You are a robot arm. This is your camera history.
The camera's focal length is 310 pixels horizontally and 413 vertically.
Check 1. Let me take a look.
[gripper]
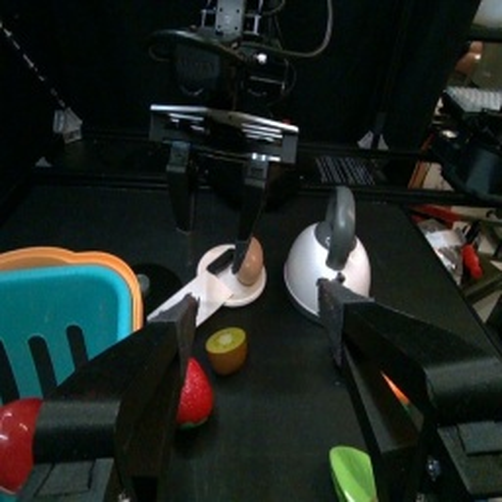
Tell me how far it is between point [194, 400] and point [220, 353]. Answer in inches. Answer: 2.4
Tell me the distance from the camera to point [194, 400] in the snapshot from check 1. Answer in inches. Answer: 12.7
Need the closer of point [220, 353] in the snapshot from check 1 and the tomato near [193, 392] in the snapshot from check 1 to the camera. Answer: tomato near [193, 392] in the snapshot from check 1
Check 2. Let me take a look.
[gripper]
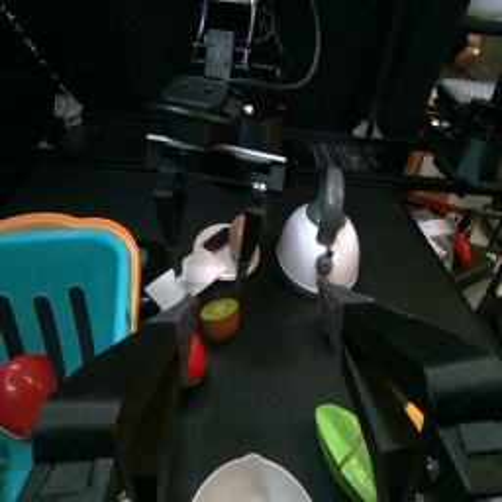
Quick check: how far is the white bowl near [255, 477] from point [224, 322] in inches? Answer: 5.9
